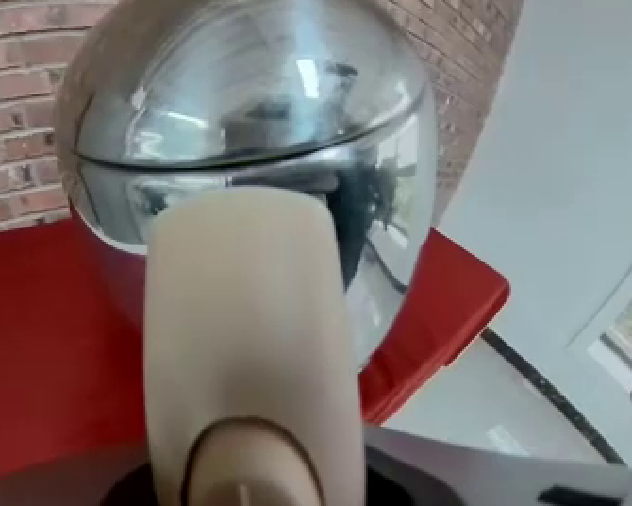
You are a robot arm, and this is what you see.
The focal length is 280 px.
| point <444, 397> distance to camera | 1231 millimetres. |
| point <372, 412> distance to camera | 345 millimetres. |
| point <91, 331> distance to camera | 303 millimetres. |
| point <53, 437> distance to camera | 186 millimetres. |
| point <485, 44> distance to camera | 1098 millimetres. |
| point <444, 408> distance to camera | 1177 millimetres. |
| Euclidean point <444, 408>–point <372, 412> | 1104 millimetres. |
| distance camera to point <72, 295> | 336 millimetres. |
